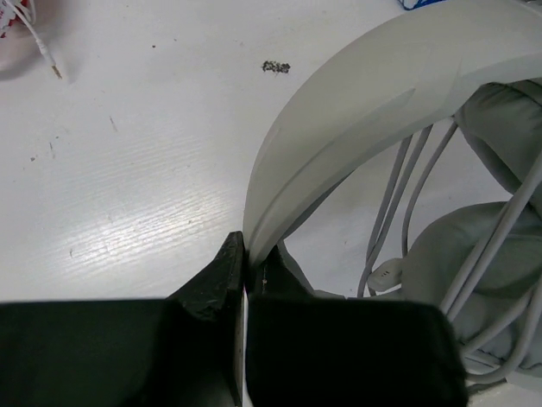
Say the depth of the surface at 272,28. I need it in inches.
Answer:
13.9 inches.
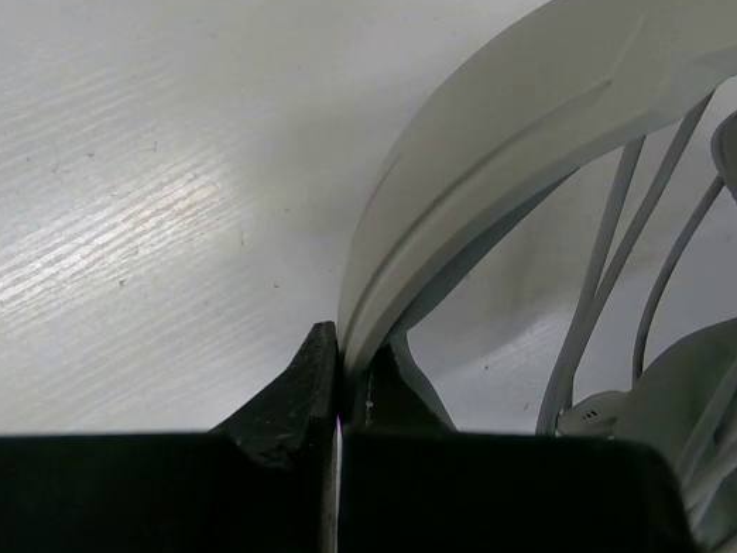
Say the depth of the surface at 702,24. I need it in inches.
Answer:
3.5 inches.
